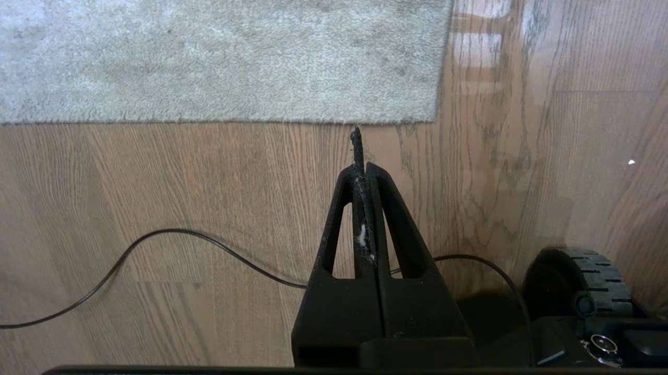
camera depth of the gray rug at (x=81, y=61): 42.7cm
